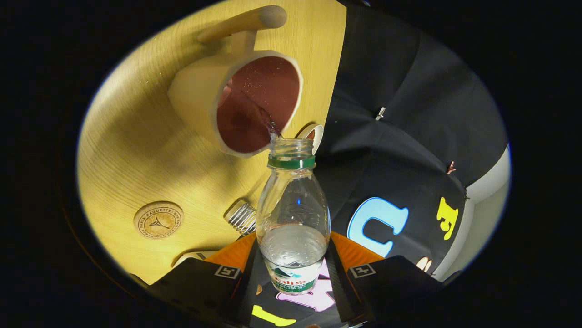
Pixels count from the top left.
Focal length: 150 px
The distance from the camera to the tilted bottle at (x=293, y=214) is 94 millimeters.
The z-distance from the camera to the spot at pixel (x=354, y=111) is 826 millimeters.
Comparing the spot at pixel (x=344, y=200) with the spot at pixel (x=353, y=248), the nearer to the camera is the spot at pixel (x=353, y=248).
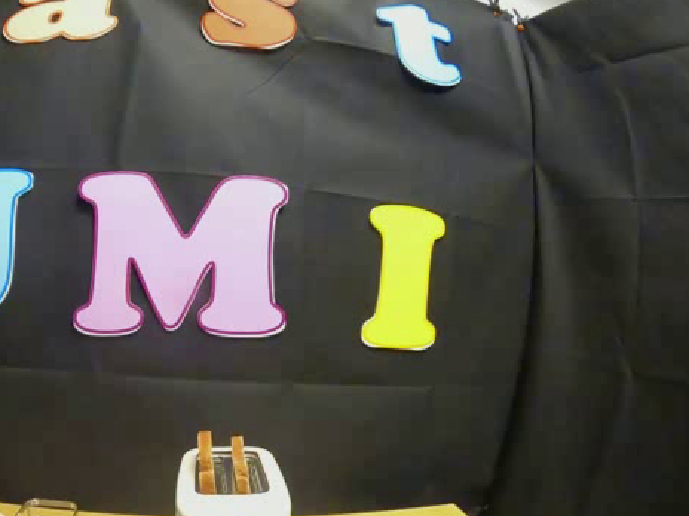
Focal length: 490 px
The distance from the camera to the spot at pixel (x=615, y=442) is 768 millimeters.
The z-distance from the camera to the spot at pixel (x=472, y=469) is 894 millimeters.
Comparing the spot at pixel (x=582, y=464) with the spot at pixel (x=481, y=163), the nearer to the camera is the spot at pixel (x=582, y=464).
